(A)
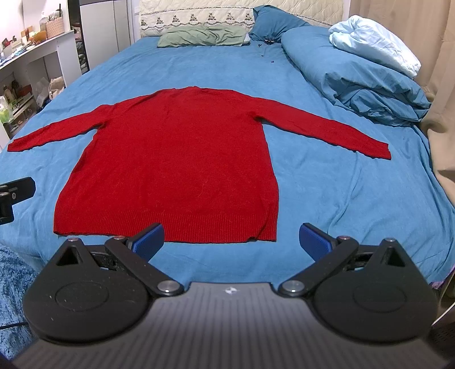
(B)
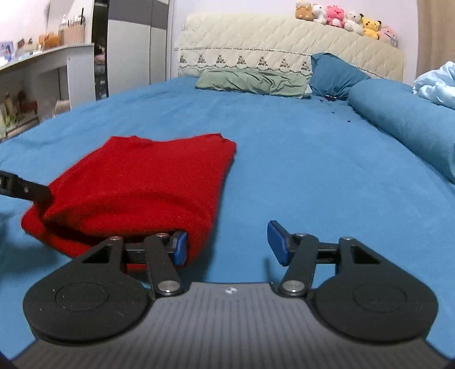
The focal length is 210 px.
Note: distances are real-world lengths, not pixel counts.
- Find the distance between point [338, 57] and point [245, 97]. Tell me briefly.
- Around 81.2 centimetres, point to point.
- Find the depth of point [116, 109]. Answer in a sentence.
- I'd estimate 61.2 centimetres.
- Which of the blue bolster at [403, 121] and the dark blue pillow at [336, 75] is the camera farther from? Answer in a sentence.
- The dark blue pillow is further.
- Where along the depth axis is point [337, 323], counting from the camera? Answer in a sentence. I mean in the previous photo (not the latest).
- It's roughly 3.9 centimetres from the lens.
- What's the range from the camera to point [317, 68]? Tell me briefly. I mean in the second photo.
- Roughly 115.6 centimetres from the viewpoint.
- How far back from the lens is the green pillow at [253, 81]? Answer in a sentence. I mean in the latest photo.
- The depth is 103.2 centimetres.
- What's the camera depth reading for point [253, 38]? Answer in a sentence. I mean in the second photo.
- I'd say 123.1 centimetres.
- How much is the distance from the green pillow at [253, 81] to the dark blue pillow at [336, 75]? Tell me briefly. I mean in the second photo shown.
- Just about 53.7 centimetres.
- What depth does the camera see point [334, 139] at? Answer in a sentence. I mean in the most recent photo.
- It's about 45.3 centimetres away.
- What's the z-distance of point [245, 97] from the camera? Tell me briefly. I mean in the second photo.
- Somewhere near 88.5 centimetres.
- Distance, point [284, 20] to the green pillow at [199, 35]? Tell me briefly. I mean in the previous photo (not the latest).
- approx 64.4 centimetres
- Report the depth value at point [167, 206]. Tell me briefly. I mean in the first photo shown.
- 35.6 centimetres from the camera.
